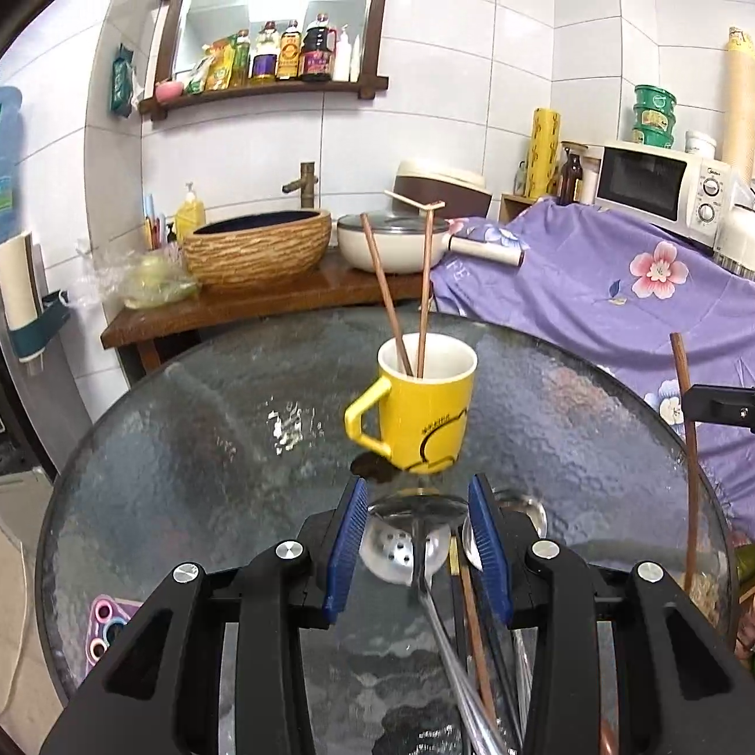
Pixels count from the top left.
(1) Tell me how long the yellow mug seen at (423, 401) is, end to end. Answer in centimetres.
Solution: 12.8 centimetres.
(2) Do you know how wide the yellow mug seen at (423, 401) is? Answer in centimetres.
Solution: 8.7 centimetres.
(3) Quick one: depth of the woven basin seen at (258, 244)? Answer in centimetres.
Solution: 63.3 centimetres.
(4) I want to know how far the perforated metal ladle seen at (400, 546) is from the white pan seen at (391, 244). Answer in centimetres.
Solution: 66.4 centimetres.
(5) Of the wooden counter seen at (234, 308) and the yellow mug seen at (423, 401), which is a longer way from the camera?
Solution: The wooden counter.
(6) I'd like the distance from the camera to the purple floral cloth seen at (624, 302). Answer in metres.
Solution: 0.749 metres.
